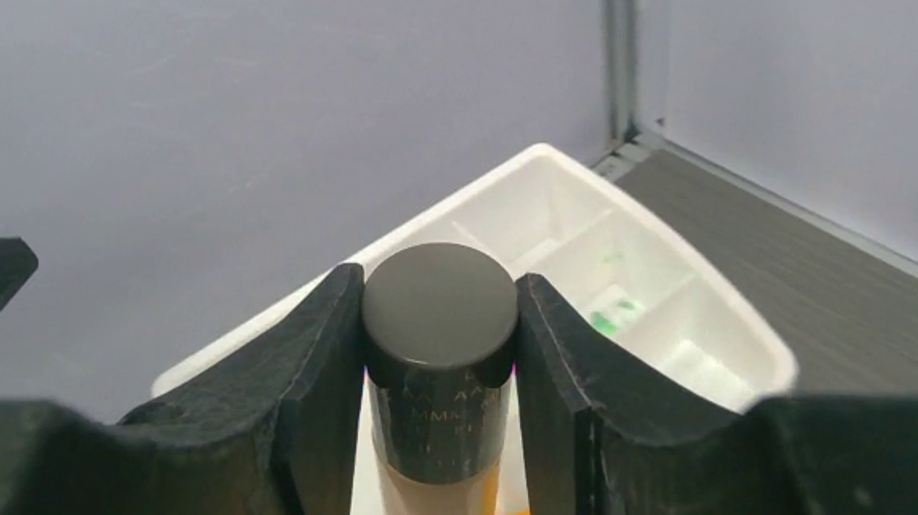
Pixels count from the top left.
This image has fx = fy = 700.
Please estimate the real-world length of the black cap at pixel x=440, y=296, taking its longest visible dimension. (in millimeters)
49 millimeters
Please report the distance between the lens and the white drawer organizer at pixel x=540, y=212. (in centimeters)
38.8 centimeters
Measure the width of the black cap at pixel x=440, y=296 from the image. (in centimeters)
2.6 centimeters
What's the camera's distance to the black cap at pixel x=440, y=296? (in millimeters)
128 millimeters
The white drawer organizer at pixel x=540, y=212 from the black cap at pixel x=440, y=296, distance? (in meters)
0.265 meters
